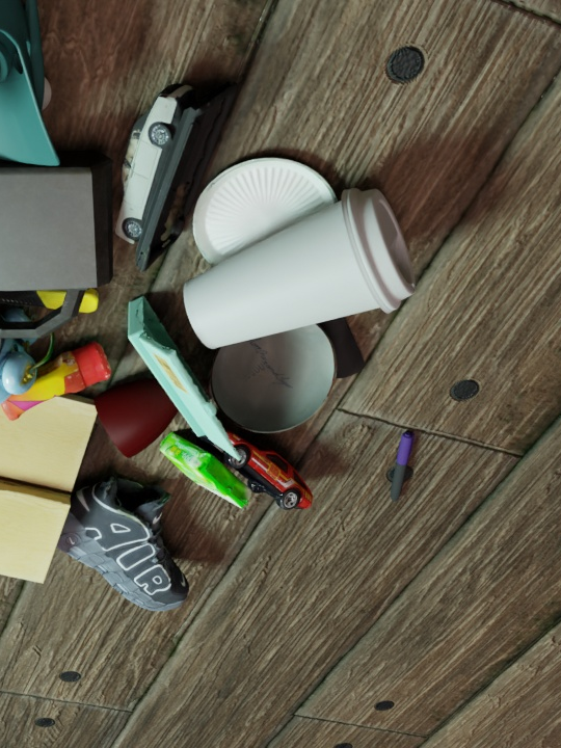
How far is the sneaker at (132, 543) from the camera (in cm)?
131.4
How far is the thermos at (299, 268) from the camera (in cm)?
99.5
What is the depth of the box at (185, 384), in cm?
109.8
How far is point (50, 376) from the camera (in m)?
1.096
